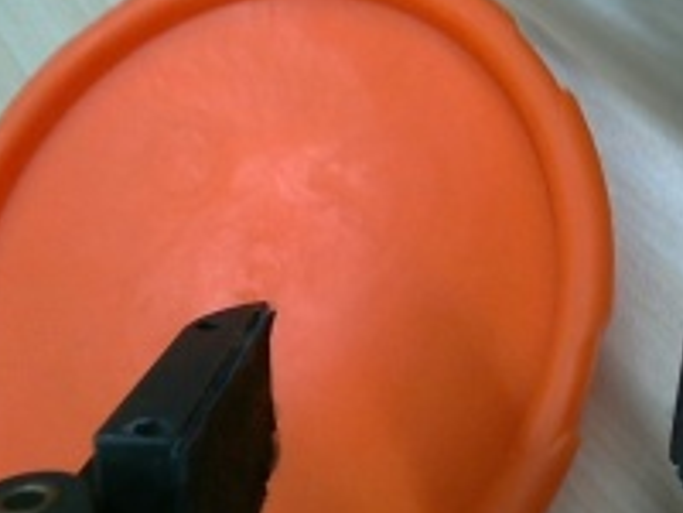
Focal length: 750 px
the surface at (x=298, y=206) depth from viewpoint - 5.9 inches.
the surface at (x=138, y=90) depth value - 6.7 inches.
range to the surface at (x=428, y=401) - 5.0 inches.
